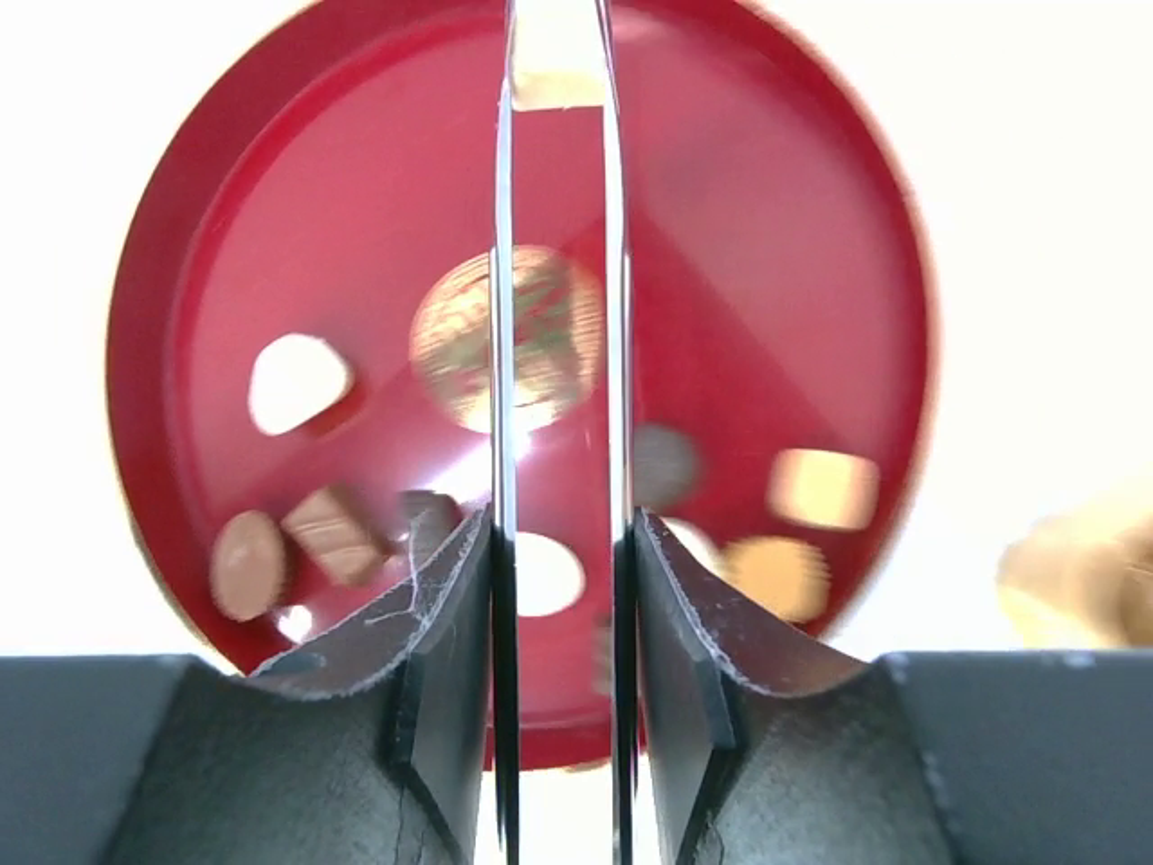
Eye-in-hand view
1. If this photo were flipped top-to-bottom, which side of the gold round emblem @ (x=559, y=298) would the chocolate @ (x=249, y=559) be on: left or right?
Left
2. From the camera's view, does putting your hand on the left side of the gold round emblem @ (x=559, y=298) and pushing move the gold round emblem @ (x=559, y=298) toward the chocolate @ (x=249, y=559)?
No
